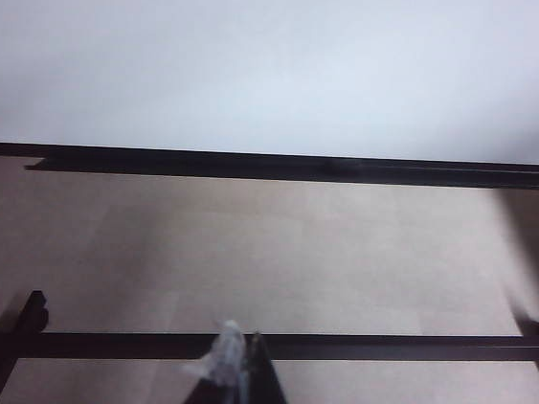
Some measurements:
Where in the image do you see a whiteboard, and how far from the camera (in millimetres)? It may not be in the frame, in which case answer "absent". (280,39), 383 millimeters
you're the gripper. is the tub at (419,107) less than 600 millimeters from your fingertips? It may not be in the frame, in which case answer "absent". absent
